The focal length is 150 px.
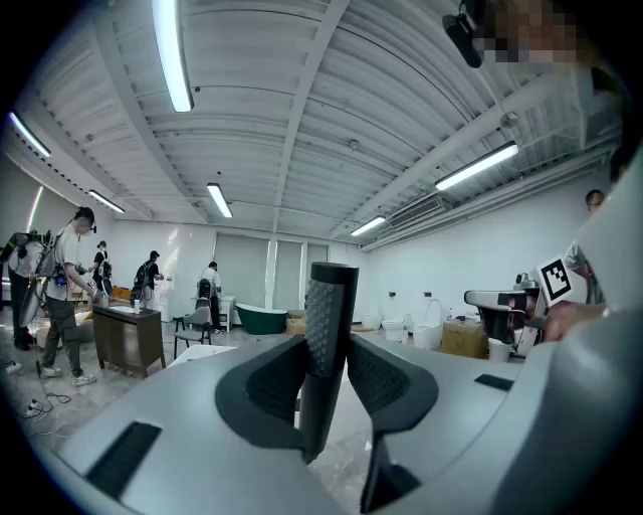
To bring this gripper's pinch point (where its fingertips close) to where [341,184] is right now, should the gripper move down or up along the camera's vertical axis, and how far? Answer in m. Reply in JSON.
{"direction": "up", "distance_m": 1.311}

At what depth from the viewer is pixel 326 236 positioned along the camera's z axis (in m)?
4.54

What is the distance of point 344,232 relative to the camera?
4474 mm

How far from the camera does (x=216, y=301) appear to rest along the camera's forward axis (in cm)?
292.6

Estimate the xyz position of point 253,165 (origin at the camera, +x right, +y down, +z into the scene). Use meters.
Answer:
(-1.031, -1.387, 1.930)

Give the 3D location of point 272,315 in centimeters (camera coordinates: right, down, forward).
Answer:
(-116.9, 129.1, 330.1)

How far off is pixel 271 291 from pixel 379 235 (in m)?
3.48

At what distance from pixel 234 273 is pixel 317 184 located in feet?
10.36

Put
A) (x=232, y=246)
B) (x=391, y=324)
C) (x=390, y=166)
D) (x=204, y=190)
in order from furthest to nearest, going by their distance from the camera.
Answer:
(x=232, y=246)
(x=391, y=324)
(x=204, y=190)
(x=390, y=166)

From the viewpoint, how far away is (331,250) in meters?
4.78

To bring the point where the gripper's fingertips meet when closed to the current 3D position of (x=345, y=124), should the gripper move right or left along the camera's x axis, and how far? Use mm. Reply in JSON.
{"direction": "right", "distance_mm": 224}

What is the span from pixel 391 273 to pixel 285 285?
3049 millimetres

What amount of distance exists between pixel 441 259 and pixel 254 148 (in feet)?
12.71

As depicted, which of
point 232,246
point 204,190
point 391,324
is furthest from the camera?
point 232,246

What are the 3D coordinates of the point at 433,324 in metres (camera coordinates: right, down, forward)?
(2.190, 1.299, 2.522)

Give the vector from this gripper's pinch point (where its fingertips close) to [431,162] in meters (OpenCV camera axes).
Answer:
(1.343, -1.269, 1.375)

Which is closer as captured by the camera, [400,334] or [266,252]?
[400,334]

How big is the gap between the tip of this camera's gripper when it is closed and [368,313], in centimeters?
504.3

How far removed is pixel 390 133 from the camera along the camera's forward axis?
53.29 inches

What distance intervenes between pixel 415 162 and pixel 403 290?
3036mm

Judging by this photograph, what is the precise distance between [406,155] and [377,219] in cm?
140.5

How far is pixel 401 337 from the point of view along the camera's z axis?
2.90 m

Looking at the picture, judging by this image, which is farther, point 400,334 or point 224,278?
point 224,278

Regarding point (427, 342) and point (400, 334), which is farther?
point (400, 334)

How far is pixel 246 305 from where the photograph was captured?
3660 mm

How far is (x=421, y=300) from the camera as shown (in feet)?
10.27

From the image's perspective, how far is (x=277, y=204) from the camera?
8.992 feet
